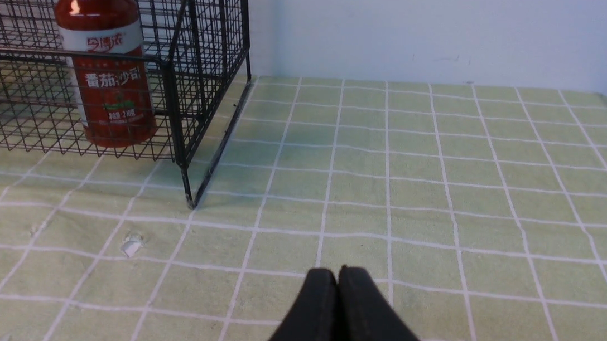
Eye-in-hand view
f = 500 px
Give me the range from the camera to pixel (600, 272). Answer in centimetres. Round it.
Roughly 35 centimetres.
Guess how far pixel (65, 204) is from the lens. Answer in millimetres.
Roughly 396 millimetres.
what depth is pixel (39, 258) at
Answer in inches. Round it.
Roughly 14 inches.
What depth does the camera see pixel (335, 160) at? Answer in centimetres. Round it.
Roughly 45 centimetres.
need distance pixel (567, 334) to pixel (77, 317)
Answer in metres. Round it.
Roughly 0.30 metres.
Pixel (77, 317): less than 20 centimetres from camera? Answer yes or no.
No.
